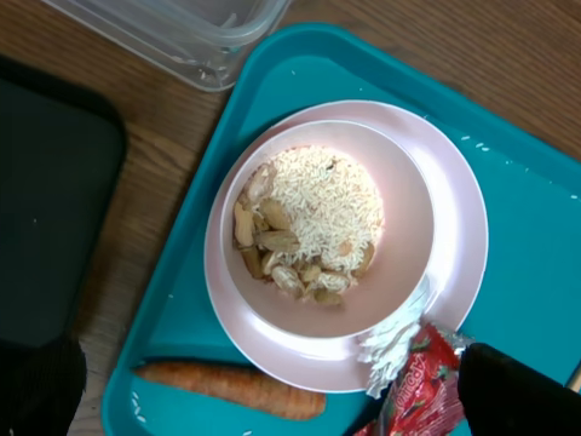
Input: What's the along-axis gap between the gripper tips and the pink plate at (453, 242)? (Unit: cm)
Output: 16.6 centimetres
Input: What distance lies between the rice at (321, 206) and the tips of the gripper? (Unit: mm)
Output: 152 millimetres
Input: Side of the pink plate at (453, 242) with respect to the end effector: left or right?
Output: right
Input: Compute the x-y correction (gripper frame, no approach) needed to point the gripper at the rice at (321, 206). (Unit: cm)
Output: right: 2.9 centimetres, then down: 2.6 centimetres
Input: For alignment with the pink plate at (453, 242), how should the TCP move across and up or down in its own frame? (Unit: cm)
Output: right: 12.5 centimetres, then down: 6.2 centimetres
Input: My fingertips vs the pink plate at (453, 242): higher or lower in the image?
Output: lower
